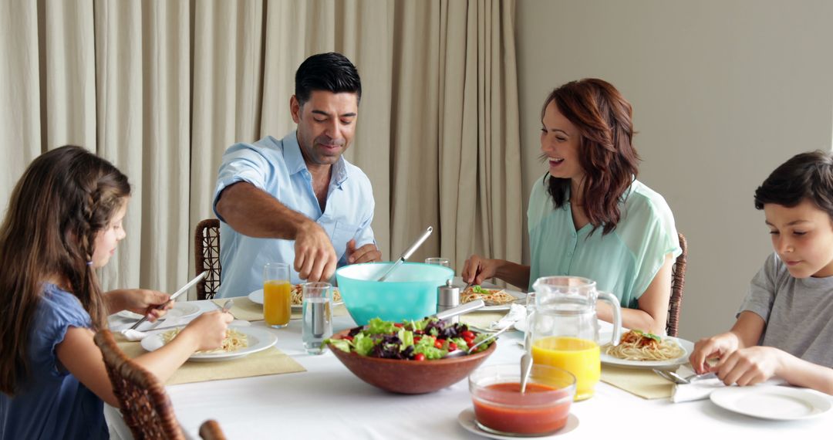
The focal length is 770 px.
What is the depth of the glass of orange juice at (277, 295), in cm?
178.4
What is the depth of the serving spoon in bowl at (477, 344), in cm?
128.7
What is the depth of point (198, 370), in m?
1.44
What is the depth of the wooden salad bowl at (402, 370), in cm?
124.2
